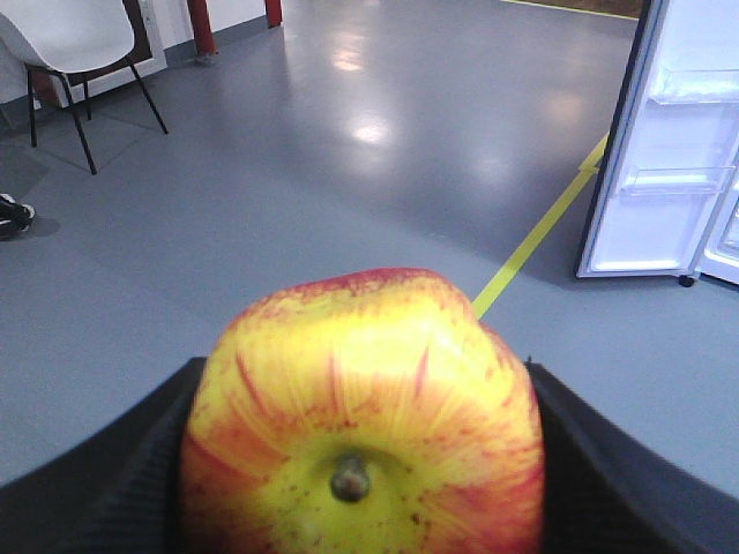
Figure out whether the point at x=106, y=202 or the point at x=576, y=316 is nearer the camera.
point at x=576, y=316
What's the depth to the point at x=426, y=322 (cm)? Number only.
9
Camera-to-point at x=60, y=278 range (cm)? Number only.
202
